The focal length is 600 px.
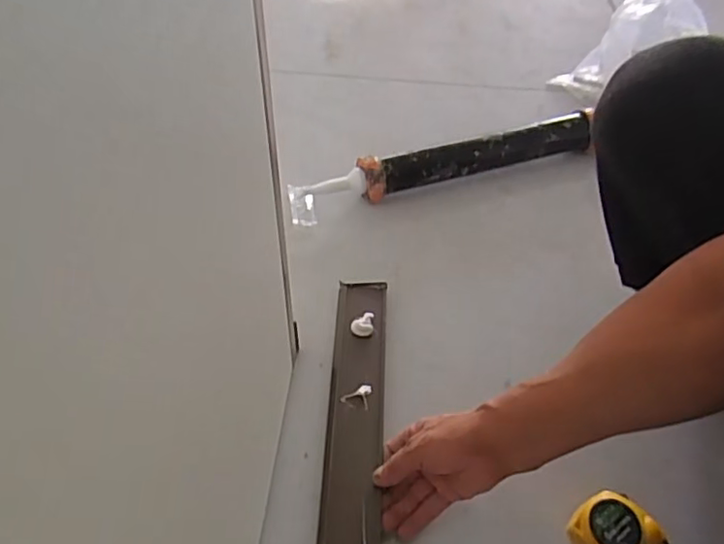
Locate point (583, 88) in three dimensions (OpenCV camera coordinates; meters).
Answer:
(0.396, -0.326, 1.062)

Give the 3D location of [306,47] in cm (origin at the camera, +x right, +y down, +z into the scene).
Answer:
(-10.6, -42.7, 113.0)

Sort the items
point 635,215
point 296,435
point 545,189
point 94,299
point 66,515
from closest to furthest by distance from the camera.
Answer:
point 635,215 < point 66,515 < point 94,299 < point 296,435 < point 545,189

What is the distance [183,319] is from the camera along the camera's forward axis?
573 millimetres

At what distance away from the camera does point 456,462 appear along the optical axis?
0.501 m

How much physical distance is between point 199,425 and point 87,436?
0.315ft

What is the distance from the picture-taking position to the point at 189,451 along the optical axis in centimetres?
55.3

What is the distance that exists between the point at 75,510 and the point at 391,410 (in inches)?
12.31

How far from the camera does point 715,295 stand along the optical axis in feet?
1.146

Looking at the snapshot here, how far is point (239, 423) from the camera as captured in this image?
1.886 feet

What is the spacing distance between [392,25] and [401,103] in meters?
0.304

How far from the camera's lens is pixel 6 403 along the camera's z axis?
0.508 m

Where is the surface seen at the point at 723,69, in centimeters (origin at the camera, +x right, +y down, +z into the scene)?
(24.8, -13.9, 40.9)

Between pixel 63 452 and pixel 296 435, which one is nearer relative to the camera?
pixel 63 452

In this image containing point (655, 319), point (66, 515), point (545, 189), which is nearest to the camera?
point (655, 319)

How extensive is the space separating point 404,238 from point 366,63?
0.476 meters

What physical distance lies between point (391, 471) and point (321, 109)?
2.155 ft

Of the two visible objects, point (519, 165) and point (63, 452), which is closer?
point (63, 452)

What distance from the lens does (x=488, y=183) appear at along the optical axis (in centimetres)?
90.3

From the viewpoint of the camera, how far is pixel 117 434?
536 millimetres

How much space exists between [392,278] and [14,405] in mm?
421

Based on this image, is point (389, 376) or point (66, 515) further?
point (389, 376)

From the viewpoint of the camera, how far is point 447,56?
112.0cm
